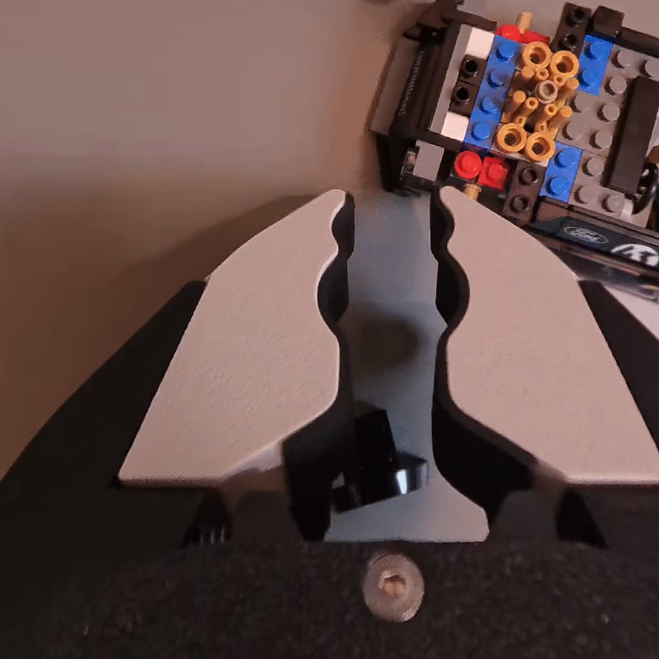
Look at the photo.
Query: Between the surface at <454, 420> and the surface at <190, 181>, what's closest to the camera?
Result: the surface at <454, 420>
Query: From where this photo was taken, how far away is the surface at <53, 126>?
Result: approx. 163 millimeters
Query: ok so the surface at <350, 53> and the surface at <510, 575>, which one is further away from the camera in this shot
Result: the surface at <350, 53>
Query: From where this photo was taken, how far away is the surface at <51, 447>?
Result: approx. 76 millimeters
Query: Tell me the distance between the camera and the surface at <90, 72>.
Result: approx. 160 millimeters
